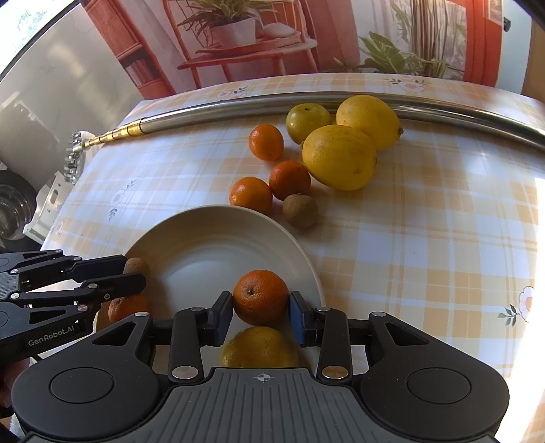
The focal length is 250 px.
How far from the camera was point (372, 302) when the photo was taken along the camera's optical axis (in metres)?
0.162

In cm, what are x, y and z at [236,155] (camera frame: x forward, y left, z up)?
(28.0, 2.7, 9.4)

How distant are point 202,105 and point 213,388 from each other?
36.0 cm

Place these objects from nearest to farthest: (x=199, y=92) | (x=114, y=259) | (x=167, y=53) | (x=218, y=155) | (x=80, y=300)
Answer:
(x=80, y=300)
(x=114, y=259)
(x=218, y=155)
(x=199, y=92)
(x=167, y=53)

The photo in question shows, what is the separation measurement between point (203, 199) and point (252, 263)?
0.337 feet

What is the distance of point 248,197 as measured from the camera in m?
0.209

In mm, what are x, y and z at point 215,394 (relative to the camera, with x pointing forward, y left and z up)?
(50, 10, -36)

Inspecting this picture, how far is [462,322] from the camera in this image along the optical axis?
129 millimetres

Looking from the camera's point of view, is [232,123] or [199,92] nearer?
[232,123]

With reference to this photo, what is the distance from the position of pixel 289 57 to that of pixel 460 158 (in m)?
0.593

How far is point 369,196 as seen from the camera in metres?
0.204

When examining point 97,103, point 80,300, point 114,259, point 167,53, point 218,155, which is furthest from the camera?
point 97,103

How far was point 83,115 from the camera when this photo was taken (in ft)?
3.166

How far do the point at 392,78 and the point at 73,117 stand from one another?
1.391 metres

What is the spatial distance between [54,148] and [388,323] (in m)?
1.543

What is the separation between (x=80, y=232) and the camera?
1.066 feet

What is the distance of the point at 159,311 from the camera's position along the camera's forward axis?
0.205 metres

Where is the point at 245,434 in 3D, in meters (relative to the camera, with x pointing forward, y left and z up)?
(0.038, 0.003, -0.038)

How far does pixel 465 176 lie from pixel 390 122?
9.1 cm

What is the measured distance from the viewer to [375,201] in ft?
0.656

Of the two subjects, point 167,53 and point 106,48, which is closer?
point 167,53

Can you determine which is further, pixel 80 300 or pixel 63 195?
pixel 63 195

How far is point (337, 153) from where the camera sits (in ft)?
0.592
